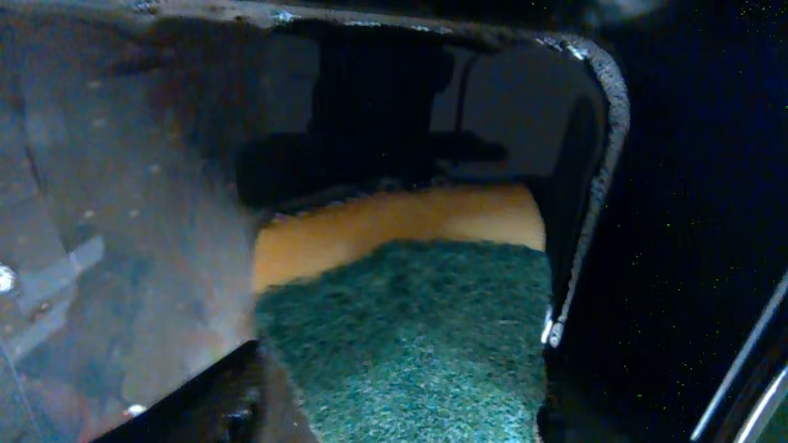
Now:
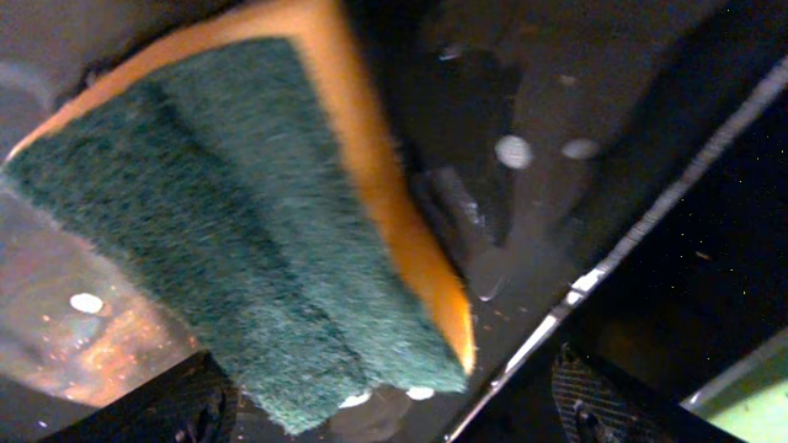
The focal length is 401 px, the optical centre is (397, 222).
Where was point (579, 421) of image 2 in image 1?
on the gripper
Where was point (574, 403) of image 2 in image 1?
on the gripper
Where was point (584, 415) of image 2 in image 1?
on the gripper
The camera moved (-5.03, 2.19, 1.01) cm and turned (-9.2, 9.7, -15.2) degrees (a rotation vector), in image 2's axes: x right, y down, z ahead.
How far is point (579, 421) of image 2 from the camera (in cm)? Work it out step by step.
Same point in image 1: it moves with the camera, so can't triangulate
Depth ≈ 8.5 cm
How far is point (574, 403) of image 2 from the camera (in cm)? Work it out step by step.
Same point in image 1: it moves with the camera, so can't triangulate
Depth ≈ 8.6 cm
